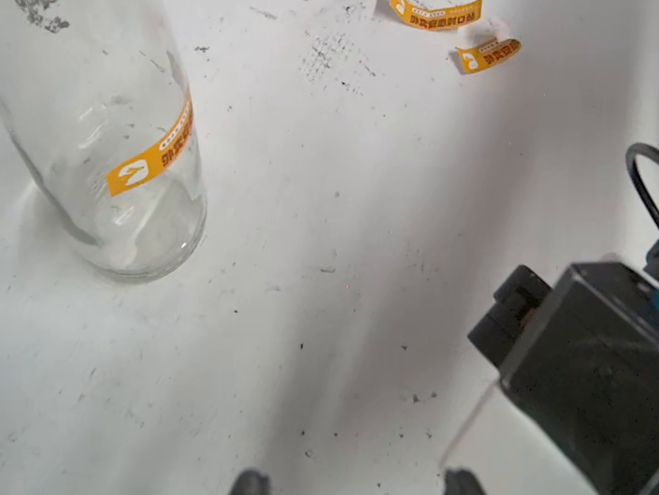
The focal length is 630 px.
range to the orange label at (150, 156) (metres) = 0.263
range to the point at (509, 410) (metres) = 0.114
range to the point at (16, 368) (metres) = 0.339
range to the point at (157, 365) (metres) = 0.344
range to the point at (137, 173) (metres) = 0.265
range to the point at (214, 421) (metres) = 0.335
